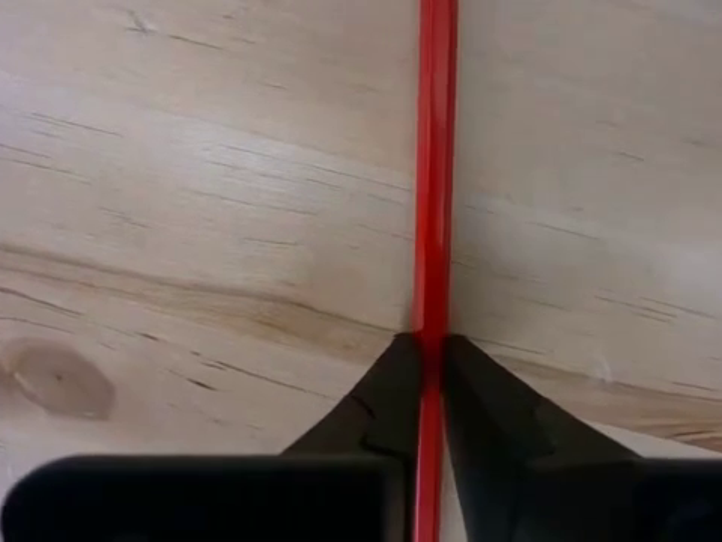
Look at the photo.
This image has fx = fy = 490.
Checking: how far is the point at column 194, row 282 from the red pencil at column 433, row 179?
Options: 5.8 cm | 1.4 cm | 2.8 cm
5.8 cm

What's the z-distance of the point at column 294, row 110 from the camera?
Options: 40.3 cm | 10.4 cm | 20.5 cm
10.4 cm

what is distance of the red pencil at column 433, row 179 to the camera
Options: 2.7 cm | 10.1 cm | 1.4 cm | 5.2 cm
10.1 cm

